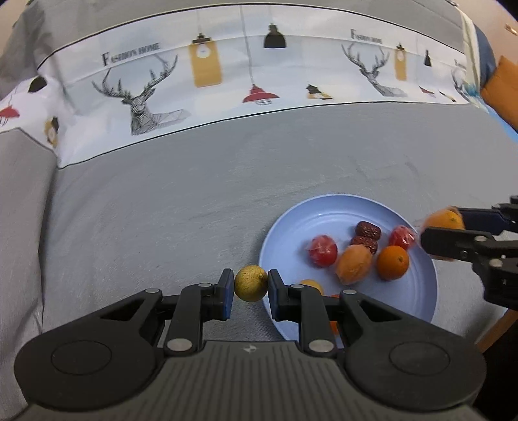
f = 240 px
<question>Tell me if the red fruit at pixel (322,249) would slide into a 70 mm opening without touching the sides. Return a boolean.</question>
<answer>True</answer>
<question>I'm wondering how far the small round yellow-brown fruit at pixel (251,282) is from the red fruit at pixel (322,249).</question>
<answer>Around 112 mm.</answer>
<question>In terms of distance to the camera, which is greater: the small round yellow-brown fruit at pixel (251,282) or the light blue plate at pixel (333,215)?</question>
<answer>I'd go with the light blue plate.</answer>
